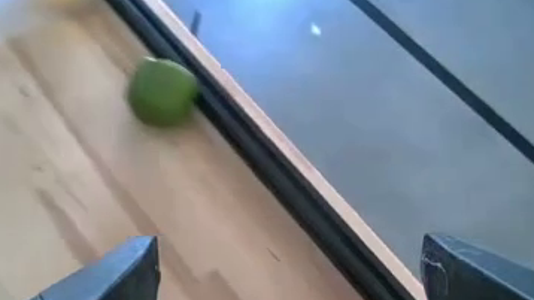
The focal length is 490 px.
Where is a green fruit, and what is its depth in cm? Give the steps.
Location: (164, 91)
Endpoints: (128, 85), (195, 101)
Apparent size = √((195 − 128)² + (101 − 85)²) = 69 px
Real size ≈ 5.0 cm
Distance from the camera = focal length × real size ÷ apparent size = 490 × 5.0 ÷ 69 = 35.5 cm
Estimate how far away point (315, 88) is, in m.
1.64
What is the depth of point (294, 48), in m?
1.72
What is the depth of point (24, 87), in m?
0.38
